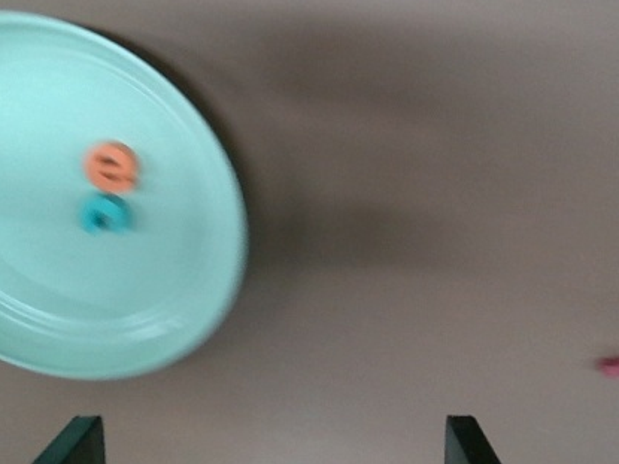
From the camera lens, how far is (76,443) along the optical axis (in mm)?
135

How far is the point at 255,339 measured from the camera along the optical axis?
1.121ft

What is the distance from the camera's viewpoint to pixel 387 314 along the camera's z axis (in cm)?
32.9

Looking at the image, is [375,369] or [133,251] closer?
[133,251]

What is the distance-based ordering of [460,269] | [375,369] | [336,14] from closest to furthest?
[336,14], [460,269], [375,369]

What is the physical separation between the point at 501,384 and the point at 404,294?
0.09 metres

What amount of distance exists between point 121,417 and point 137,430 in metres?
0.01

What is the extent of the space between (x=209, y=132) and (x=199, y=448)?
0.741ft

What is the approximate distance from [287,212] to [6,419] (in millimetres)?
245

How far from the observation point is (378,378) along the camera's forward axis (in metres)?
0.35

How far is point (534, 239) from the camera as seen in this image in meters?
0.30

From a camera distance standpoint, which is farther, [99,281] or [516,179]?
[99,281]

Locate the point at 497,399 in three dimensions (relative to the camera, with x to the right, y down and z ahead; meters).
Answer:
(0.113, 0.101, 0.351)

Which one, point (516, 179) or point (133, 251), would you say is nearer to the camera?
point (516, 179)

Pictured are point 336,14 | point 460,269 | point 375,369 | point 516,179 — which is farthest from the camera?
point 375,369

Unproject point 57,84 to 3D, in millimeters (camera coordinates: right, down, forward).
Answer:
(-121, -71, 274)

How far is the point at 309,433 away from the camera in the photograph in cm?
37.3

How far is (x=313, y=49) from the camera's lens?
265mm

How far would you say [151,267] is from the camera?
31.6cm

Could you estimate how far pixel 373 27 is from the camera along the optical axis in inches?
10.21

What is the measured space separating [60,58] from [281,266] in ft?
0.49

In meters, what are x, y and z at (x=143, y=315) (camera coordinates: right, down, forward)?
(-0.093, 0.047, 0.326)

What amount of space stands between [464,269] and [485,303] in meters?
0.03
